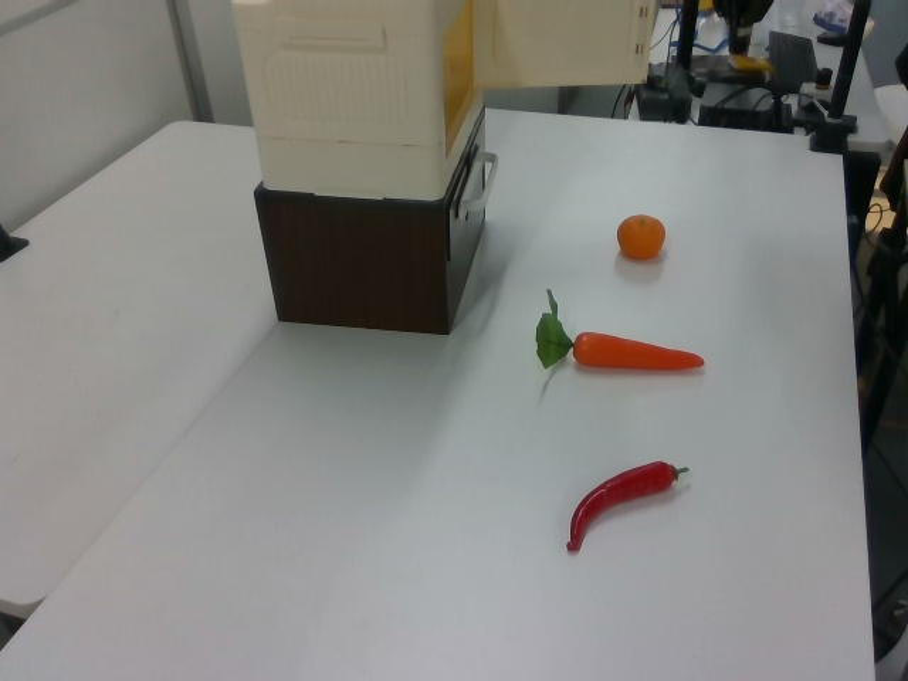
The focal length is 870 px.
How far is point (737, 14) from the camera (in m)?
1.155
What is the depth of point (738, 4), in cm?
114.3
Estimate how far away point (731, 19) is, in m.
1.173
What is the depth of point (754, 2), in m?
1.113
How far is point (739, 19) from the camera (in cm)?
115.6
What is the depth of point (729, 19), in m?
1.173
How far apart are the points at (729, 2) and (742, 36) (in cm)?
4.8
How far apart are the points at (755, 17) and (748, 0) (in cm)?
2.9
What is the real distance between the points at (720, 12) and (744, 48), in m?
0.062
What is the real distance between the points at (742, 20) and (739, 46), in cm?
4.1
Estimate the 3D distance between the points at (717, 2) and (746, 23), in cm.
7.1
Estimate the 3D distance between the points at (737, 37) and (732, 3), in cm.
4.8
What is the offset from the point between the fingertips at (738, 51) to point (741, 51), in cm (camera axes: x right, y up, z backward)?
0.1, -0.2, 0.7
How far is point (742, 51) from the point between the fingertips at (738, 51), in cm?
0.8
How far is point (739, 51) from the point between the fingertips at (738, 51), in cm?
0.9
